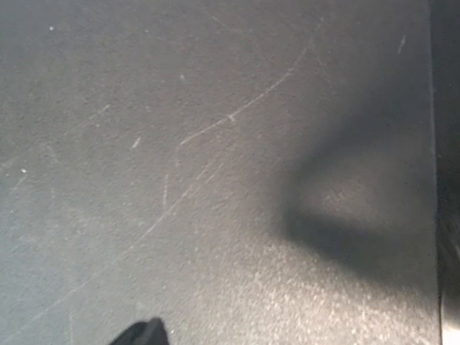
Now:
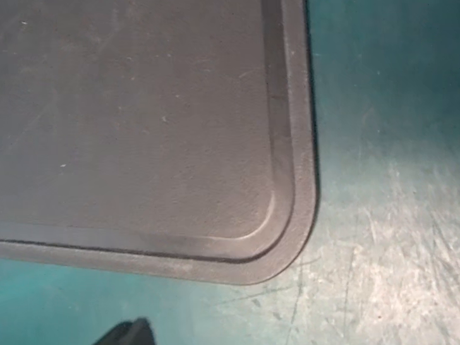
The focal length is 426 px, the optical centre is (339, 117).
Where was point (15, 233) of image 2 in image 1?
out of view
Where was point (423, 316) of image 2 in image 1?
out of view
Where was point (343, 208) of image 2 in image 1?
out of view
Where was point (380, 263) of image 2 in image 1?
out of view
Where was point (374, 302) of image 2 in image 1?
out of view
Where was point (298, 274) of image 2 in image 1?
out of view
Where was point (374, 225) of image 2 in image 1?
out of view
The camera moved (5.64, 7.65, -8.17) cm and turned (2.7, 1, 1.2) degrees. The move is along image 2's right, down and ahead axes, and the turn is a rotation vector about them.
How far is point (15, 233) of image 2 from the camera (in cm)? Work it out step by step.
Match in image 1: out of view, so can't triangulate
Depth by eye: about 24.6 cm
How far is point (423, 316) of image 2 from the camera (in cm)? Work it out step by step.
Match in image 1: out of view, so can't triangulate
Depth by eye: about 16.9 cm
